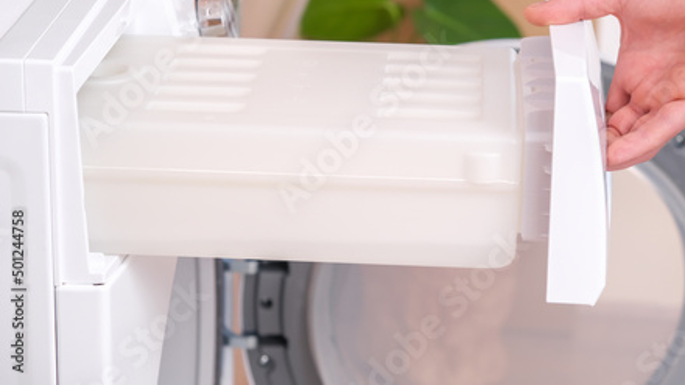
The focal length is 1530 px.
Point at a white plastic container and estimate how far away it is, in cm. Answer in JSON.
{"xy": [344, 155], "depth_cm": 90.3}
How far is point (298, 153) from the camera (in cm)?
90.4
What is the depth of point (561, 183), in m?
0.881
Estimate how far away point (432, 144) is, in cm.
90.0
